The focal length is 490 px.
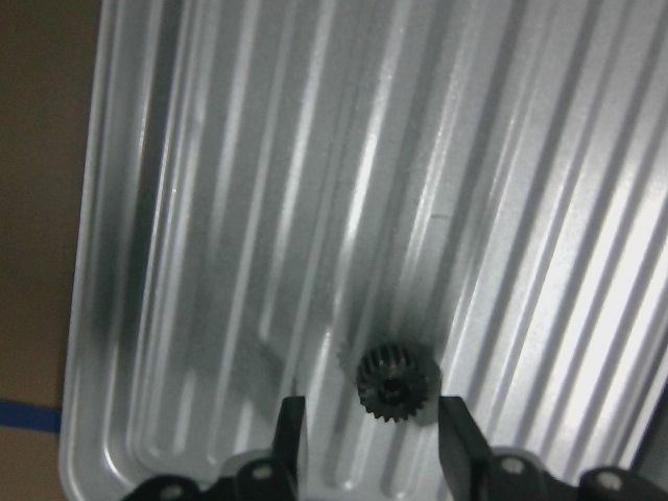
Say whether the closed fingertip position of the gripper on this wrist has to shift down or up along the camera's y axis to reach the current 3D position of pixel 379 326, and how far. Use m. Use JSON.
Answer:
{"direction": "up", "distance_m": 0.034}

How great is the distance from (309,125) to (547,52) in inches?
2.75

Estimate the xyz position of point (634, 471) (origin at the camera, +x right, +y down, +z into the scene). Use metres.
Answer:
(0.103, 0.076, 0.166)

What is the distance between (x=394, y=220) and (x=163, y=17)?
0.086 m

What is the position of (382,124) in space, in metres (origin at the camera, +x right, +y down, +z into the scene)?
(0.013, -0.036, 0.140)

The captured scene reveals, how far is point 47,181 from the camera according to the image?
14.6 centimetres

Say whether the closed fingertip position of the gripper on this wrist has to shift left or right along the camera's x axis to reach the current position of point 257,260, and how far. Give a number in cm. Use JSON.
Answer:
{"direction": "left", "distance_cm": 3.6}

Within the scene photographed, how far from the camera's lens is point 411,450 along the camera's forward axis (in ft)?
0.538

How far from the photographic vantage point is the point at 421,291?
0.497 ft

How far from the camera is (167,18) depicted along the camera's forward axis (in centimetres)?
13.3

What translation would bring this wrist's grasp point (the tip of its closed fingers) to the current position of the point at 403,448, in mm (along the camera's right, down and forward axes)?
(11, 9, 4)

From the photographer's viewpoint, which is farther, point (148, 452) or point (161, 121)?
point (148, 452)

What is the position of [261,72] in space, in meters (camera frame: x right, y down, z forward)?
(-0.021, -0.050, 0.137)

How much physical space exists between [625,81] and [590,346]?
8.1 cm

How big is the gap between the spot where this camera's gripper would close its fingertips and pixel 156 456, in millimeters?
74

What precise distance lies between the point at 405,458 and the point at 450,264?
0.069m

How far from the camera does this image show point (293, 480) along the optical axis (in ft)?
0.396

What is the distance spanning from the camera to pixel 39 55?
137mm

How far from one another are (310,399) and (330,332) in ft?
0.080

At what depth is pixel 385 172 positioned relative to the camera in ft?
0.470

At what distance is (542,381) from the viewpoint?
158 mm

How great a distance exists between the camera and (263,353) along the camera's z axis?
156mm

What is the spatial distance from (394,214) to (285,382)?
6.5cm

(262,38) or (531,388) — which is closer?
(262,38)
